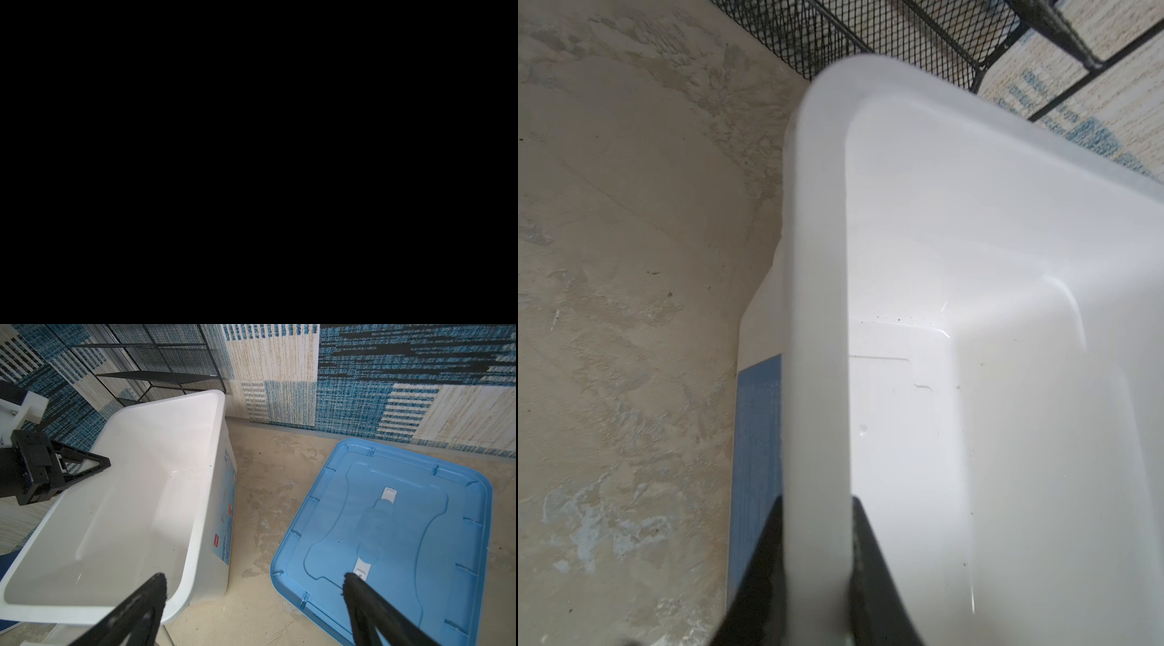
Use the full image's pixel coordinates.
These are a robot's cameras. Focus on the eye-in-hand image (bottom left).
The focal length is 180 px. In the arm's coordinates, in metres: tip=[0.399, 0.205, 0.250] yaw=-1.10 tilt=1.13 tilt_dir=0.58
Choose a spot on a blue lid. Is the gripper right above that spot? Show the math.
Blue lid: pixel (405, 532)
Spot straight below the gripper: (288, 615)
Error right in the image ~ 0.198 m
Error up in the image ~ 0.099 m
Image right, in the arm's axes = (cos(yaw), sin(yaw)) = (cos(-1.10), sin(-1.10)) = (0.454, -0.891)
Image up, in the arm's axes = (-sin(yaw), cos(yaw)) = (0.891, 0.454)
Move = error right * image right + error up * image up = 0.198 * (0.454, -0.891) + 0.099 * (0.891, 0.454) = (0.178, -0.131) m
Target = tip + move = (0.399, 0.205) + (0.178, -0.131) = (0.577, 0.074) m
Distance to move = sqrt(0.178**2 + (-0.131)**2) = 0.221 m
Lined up (within 0.02 m)? 0.221 >= 0.02, so no
